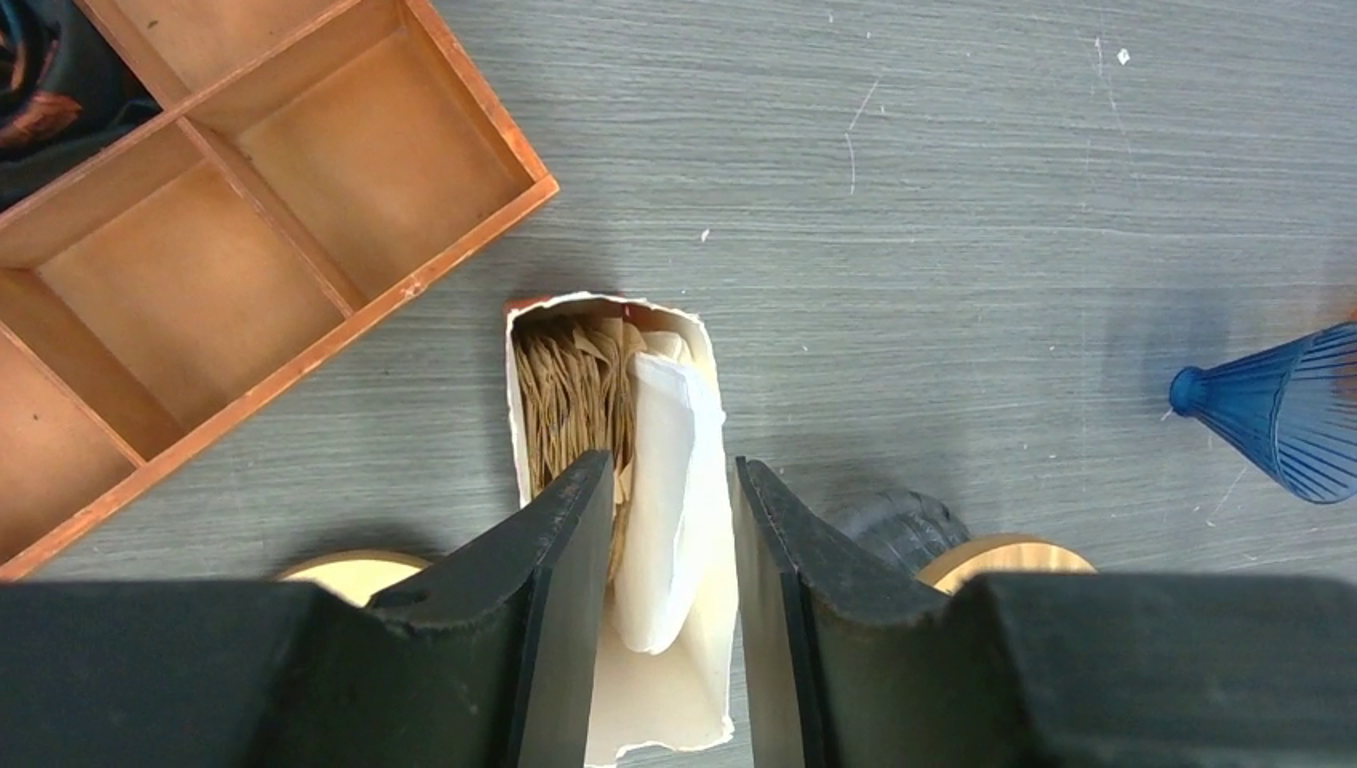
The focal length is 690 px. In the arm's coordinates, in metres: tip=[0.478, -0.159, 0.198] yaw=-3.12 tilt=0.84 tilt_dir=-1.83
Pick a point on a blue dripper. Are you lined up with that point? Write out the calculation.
Blue dripper: pixel (1274, 400)
Spot straight below the gripper: (610, 432)
Error right in the image ≈ 0.343 m
Error up in the image ≈ -0.003 m
Image right, in the arm's axes = (cos(yaw), sin(yaw)) = (cos(-3.12), sin(-3.12)) = (-1.000, -0.022)
Image up, in the arm's axes = (-sin(yaw), cos(yaw)) = (0.022, -1.000)
Move = error right * image right + error up * image up = 0.343 * (-1.000, -0.022) + (-0.003) * (0.022, -1.000) = (-0.343, -0.005) m
Target = tip + move = (0.478, -0.159) + (-0.343, -0.005) = (0.135, -0.164) m
Distance to move = sqrt((-0.343)^2 + (-0.005)^2) = 0.343 m
Lined up (within 0.02 m)? 0.343 >= 0.02, so no
